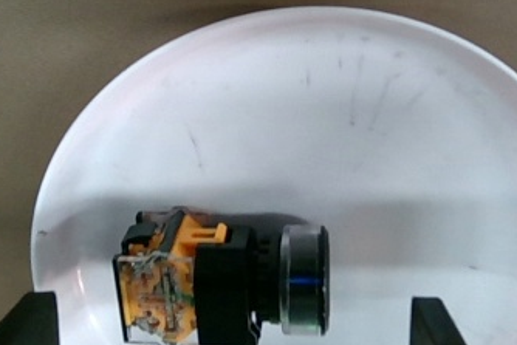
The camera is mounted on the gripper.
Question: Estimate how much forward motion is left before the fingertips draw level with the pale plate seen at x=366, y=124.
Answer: 3.8 cm.

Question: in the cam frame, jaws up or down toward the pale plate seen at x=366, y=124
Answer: Up.

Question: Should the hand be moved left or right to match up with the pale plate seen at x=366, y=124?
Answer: Right.

